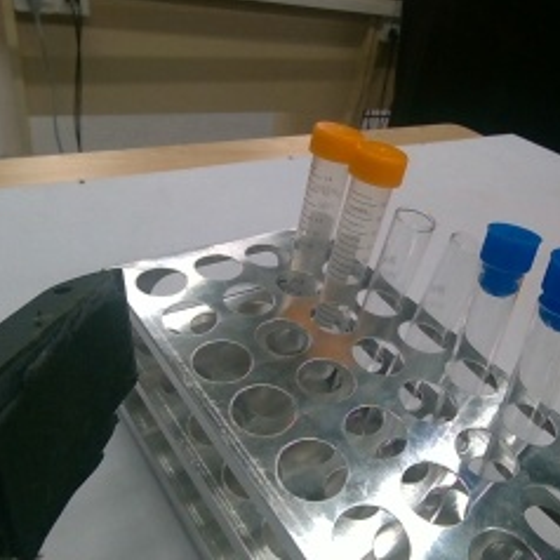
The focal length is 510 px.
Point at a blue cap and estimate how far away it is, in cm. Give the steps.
Pixel: (511, 245)
Edges: (498, 294), (516, 226)
Apparent size = √((516 - 498)² + (294 - 226)²) = 70 px
Actual size ≈ 2.2 cm
Distance from the camera = focal length · actual size / apparent size = 510 · 2.2 / 70 = 16.0 cm
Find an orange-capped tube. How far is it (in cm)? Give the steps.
Pixel: (380, 163)
Edges: (337, 331), (383, 144)
Apparent size = √((383 - 337)² + (331 - 144)²) = 193 px
Actual size ≈ 7.2 cm
Distance from the camera = focal length · actual size / apparent size = 510 · 7.2 / 193 = 19.0 cm
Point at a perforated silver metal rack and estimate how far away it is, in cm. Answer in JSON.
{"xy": [309, 443], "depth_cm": 14.3}
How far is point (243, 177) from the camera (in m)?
0.459
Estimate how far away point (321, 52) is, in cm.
180.9
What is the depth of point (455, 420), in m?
0.160
